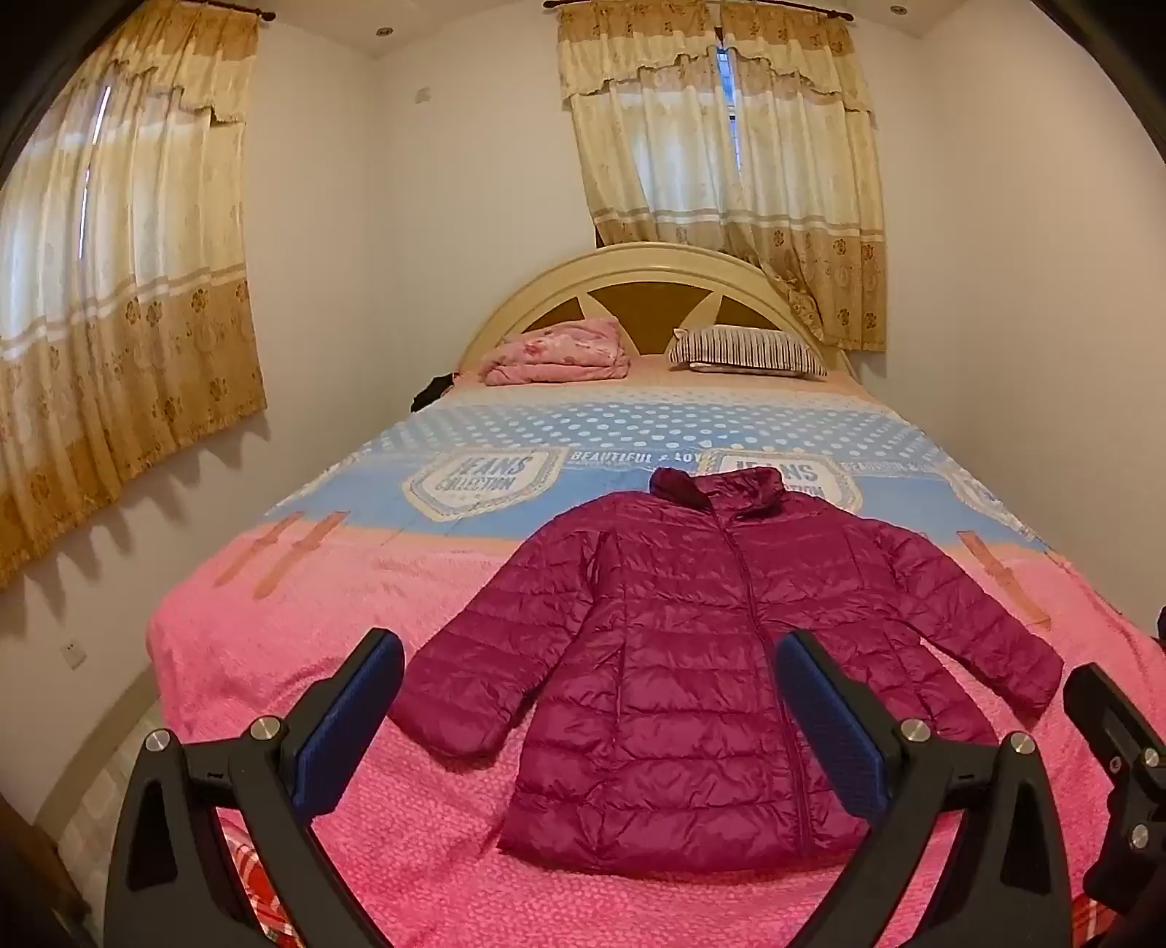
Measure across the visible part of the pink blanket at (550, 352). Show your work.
True size: about 56.4 cm
Edges: (483, 358), (623, 347)
Apparent size = sqrt((623 - 483)^2 + (358 - 347)^2) = 140 px
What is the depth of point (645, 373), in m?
1.68
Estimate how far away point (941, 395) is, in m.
1.72
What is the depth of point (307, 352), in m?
1.66
